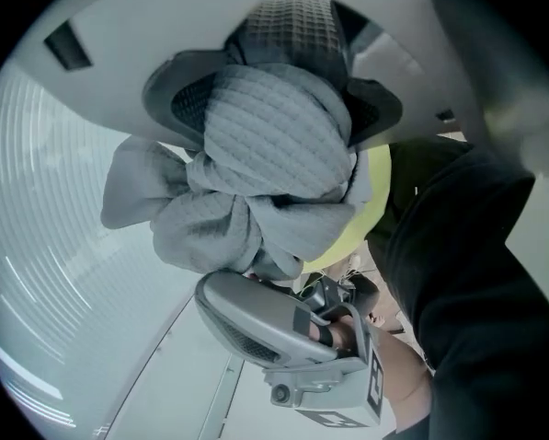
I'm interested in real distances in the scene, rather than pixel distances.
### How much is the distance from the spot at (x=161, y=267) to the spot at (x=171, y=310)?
Approx. 23.5 centimetres.

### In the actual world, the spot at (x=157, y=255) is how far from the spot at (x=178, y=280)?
Approx. 19.6 centimetres.

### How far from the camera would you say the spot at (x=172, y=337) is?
Approx. 47.5 centimetres.

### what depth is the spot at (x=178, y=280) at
Approx. 59.2 centimetres.

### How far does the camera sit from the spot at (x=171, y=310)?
Approx. 51.8 centimetres.

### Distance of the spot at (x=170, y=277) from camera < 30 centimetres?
No.

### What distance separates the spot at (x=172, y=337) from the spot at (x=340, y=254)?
Approx. 89.3 centimetres.

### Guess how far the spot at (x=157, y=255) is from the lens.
Approx. 47.4 centimetres.

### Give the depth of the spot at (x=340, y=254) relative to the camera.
Approx. 49.3 centimetres.

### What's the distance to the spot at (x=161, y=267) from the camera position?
Approx. 49.3 centimetres.

